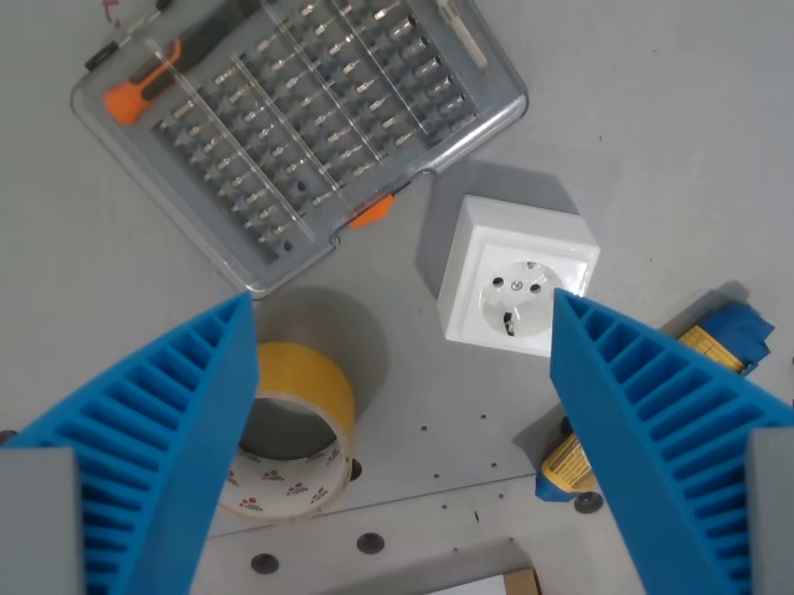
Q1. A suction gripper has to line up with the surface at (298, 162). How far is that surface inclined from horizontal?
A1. about 3°

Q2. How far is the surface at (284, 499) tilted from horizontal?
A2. about 88°

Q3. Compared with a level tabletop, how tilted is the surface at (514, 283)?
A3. about 12°

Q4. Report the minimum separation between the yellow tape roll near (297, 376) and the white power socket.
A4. about 0.068m

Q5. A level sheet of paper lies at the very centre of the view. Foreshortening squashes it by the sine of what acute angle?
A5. about 64°

